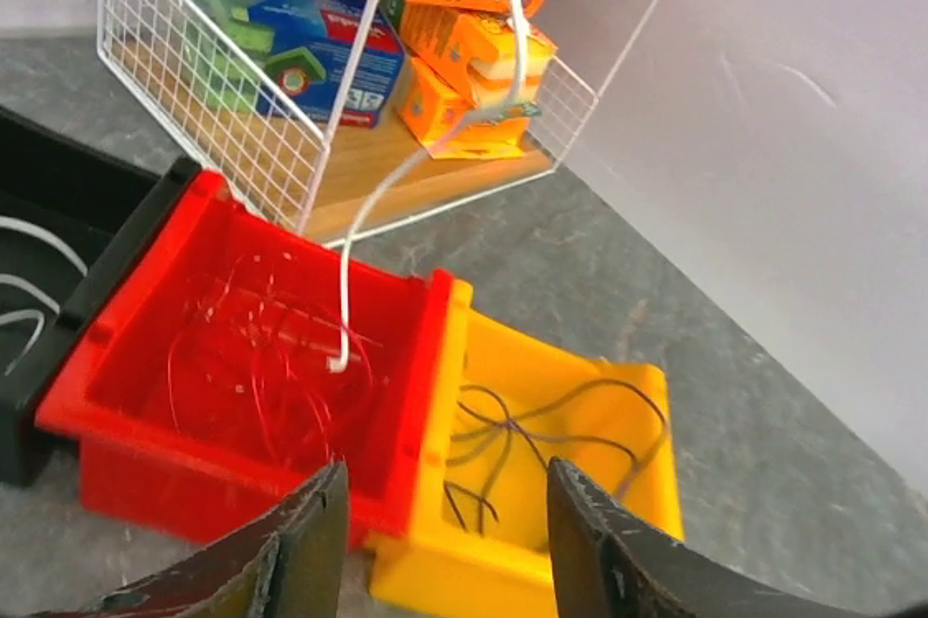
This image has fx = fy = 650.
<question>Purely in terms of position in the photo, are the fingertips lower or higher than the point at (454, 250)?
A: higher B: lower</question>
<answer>B</answer>
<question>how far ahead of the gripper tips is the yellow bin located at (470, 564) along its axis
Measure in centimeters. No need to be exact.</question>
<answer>2 centimetres</answer>
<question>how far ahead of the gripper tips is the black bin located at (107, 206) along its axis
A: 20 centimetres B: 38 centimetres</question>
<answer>A</answer>
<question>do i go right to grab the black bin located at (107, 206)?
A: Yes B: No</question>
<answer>B</answer>
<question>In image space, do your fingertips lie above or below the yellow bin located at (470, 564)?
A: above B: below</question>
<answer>A</answer>
